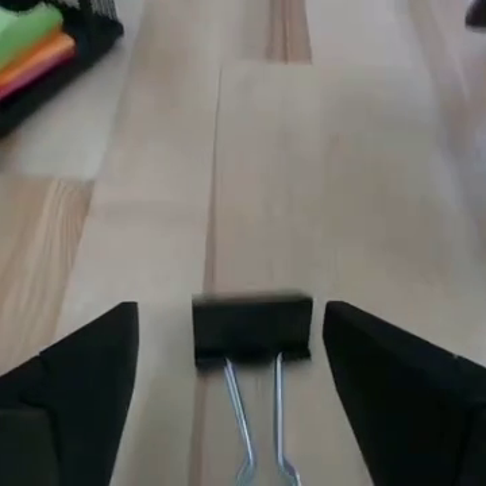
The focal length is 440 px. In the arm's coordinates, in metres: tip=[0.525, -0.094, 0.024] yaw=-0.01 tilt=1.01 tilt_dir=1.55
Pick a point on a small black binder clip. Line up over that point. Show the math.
Small black binder clip: at (253, 331)
Spot straight below the gripper: (230, 357)
Offset right in the picture ≈ 0.007 m
Offset up in the picture ≈ 0.006 m
Picture right, in the arm's axes = (cos(yaw), sin(yaw)) = (cos(-0.01), sin(-0.01)) = (1.000, -0.010)
Picture up, in the arm's axes = (-sin(yaw), cos(yaw)) = (0.010, 1.000)
Move = offset right × picture right + offset up × picture up = 0.007 × (1.000, -0.010) + 0.006 × (0.010, 1.000) = (0.007, 0.006) m
New position = tip + move = (0.525, -0.094) + (0.007, 0.006) = (0.532, -0.088) m
Length of the move = √(0.007² + 0.006²) = 0.009 m
Lined up to begin with (within 0.02 m)? 0.009 < 0.02, so yes
